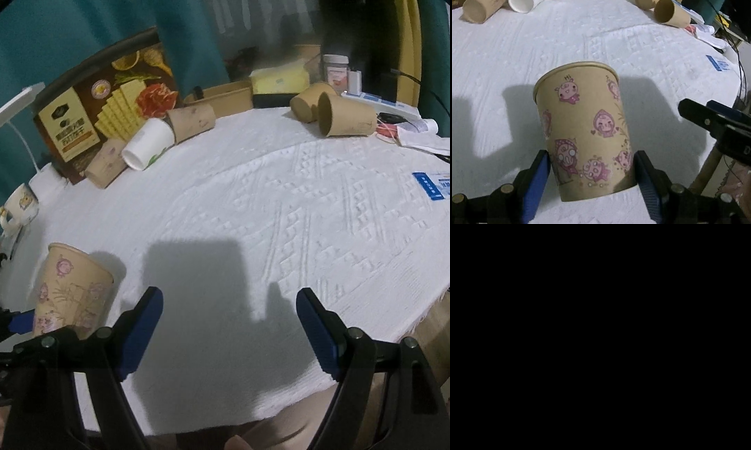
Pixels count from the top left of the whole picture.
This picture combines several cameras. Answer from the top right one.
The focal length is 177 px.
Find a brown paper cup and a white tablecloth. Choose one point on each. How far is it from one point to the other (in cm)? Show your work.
Brown paper cup: pixel (584, 130), depth ≈ 10.1 cm
White tablecloth: pixel (478, 73), depth ≈ 18.2 cm
Offset across the image ≈ 14.6 cm
Depth offset = 18.2 − 10.1 = 8.1 cm
Straight-line distance = √(offset across the image² + depth offset²) = √(14.6² + 8.1²) = 16.7 cm
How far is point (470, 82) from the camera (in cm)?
17.3
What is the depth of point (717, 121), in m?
0.120
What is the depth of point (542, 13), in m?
0.286
